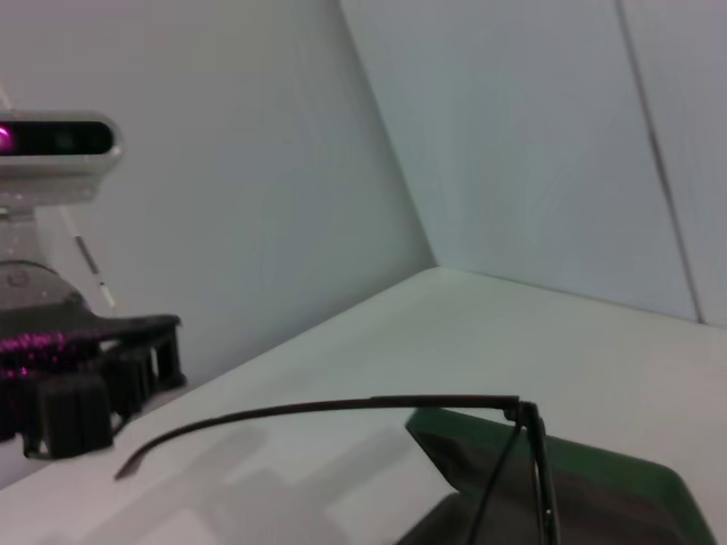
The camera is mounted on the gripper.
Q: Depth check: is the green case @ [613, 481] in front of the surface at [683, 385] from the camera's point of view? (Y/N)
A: Y
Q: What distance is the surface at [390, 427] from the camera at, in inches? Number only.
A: 22.4
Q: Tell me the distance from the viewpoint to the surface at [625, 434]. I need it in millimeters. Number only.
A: 466
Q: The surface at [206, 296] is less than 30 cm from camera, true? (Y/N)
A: N
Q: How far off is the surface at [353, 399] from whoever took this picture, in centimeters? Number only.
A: 63.6
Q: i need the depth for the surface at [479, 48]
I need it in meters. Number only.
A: 0.641
